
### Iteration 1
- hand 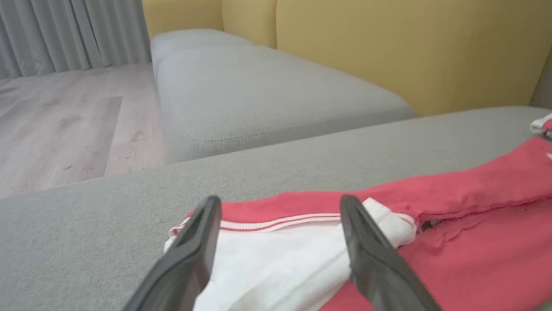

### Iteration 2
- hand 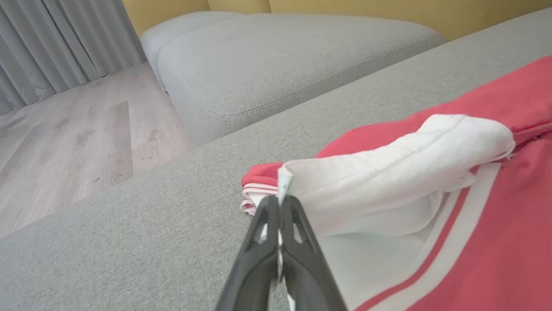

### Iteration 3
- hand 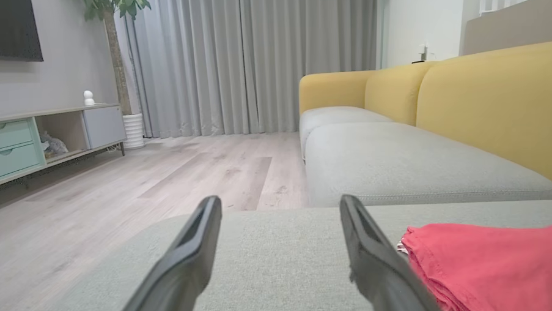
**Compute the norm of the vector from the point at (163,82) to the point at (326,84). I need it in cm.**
Straight line: 208.8 cm.

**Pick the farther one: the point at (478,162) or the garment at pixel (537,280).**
It's the point at (478,162).

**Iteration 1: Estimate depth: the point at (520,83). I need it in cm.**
Roughly 70.3 cm.

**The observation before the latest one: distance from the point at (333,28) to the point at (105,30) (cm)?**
~312.7 cm

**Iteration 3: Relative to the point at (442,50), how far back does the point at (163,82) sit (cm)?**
Looks like 180.9 cm.

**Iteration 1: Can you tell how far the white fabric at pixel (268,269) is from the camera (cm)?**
The camera is 18.0 cm from the white fabric at pixel (268,269).

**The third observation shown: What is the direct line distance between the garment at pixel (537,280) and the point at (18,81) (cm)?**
I'd say 289.0 cm.

